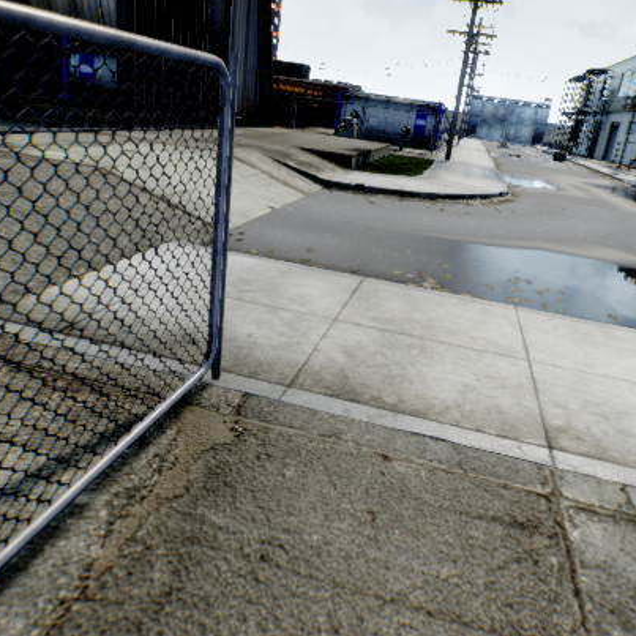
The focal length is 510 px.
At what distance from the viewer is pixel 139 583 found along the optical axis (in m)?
2.34

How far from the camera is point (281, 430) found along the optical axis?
3.35 meters

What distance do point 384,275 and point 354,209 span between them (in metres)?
4.57

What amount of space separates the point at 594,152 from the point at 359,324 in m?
59.8

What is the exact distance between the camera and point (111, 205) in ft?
24.3

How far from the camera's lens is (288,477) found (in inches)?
117

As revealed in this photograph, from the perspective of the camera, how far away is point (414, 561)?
8.28 ft

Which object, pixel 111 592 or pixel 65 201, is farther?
pixel 65 201

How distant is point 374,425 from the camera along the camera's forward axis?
11.4 feet

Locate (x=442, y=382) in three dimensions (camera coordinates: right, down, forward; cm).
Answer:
(102, 50, 406)

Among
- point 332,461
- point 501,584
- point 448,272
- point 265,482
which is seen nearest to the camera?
point 501,584

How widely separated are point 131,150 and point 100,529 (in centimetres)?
985

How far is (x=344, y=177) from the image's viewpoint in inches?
567

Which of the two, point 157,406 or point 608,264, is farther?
point 608,264

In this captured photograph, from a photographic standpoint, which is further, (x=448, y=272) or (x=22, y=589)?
(x=448, y=272)

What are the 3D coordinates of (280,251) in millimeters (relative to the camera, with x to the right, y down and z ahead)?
(-538, -1024, 7577)

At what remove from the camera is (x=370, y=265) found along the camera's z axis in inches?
291

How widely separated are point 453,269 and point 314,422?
196 inches

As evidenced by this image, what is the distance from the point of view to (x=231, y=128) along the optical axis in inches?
122

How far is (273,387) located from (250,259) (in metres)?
2.98

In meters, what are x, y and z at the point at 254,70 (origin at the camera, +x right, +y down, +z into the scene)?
(-2.79, -11.19, 21.87)

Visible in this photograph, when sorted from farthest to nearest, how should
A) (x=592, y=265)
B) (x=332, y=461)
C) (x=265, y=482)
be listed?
(x=592, y=265) → (x=332, y=461) → (x=265, y=482)

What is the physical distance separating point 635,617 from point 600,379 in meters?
2.44
